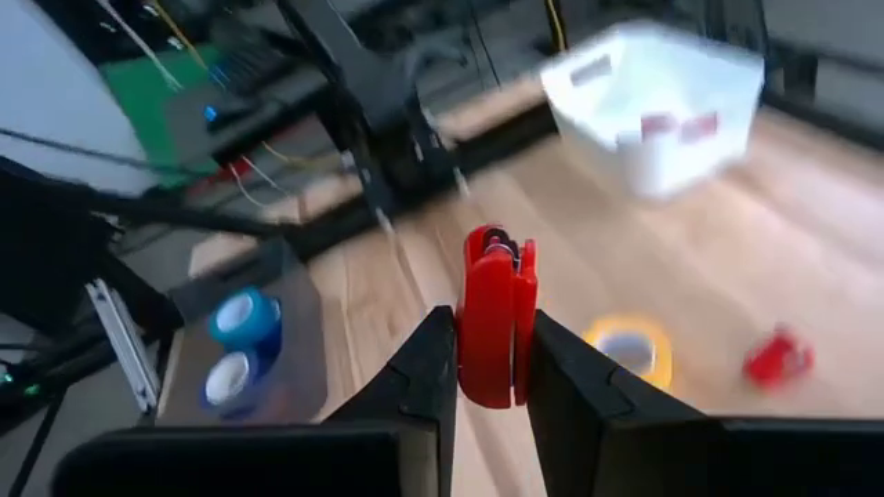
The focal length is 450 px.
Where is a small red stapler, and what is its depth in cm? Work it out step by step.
Position in the image: (493, 311)
Endpoints: (456, 313), (533, 320)
Span in the image = sqrt((533 - 456)^2 + (320 - 313)^2) = 77 px
True span ≈ 1.6 cm
Depth = focal length * true span / span in the image = 450 * 1.6 / 77 = 9.4 cm
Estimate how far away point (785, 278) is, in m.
0.337
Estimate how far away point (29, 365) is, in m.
0.591
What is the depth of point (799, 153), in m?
0.413
